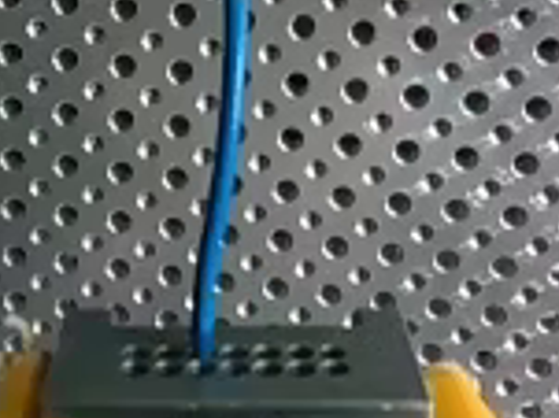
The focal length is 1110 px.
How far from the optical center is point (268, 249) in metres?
0.408

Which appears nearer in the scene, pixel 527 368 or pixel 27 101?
pixel 27 101

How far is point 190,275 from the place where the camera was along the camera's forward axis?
0.415 metres

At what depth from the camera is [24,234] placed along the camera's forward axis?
0.414 metres

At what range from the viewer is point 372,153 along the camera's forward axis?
1.273 ft

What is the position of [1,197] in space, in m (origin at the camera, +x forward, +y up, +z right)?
(0.407, 0.004, -0.103)

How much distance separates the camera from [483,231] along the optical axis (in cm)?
40.0

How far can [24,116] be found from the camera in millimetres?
393

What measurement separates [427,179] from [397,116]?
0.090 feet

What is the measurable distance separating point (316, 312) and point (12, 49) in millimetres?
147

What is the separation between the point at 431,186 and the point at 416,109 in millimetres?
31

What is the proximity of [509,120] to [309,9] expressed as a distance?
0.253ft

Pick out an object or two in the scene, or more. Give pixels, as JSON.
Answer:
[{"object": "blue cable", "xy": [235, 75]}, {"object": "connector", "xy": [238, 382]}]

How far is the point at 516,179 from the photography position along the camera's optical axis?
0.388 metres

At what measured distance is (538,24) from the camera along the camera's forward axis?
364 mm

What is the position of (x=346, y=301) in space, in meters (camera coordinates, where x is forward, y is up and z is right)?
(0.415, -0.035, 0.025)

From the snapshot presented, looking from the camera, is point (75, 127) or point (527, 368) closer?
point (75, 127)

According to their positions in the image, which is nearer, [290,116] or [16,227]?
[290,116]
